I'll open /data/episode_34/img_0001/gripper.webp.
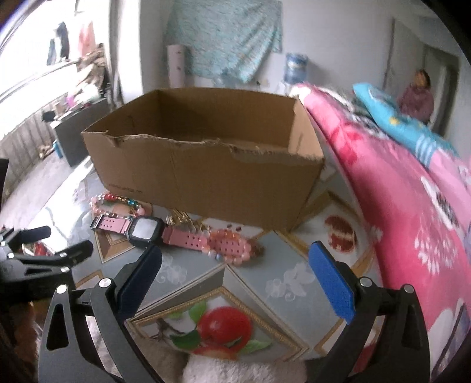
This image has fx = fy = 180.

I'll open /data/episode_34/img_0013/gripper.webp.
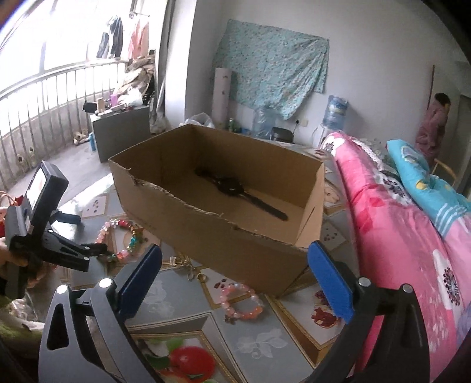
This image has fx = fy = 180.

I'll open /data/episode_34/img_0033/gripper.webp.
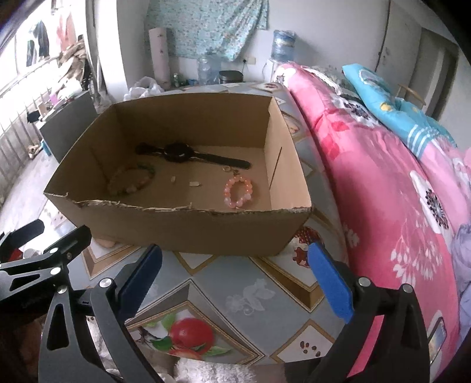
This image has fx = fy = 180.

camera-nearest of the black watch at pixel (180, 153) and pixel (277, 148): pixel (277, 148)
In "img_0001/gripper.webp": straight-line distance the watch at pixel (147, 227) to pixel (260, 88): 2.261 m
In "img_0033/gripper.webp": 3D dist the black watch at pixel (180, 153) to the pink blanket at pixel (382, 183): 0.394 m
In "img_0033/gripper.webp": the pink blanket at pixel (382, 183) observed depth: 0.261 m
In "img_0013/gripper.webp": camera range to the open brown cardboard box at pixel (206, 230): 0.190 m
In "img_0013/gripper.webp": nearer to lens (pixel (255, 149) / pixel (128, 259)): pixel (128, 259)
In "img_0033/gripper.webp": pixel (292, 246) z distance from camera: 0.230 m
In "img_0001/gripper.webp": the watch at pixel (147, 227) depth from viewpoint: 0.180 m
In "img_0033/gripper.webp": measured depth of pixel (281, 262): 0.217 m
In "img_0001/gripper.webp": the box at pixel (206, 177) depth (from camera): 0.168 m
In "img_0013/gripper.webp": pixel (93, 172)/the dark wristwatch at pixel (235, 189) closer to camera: the dark wristwatch at pixel (235, 189)
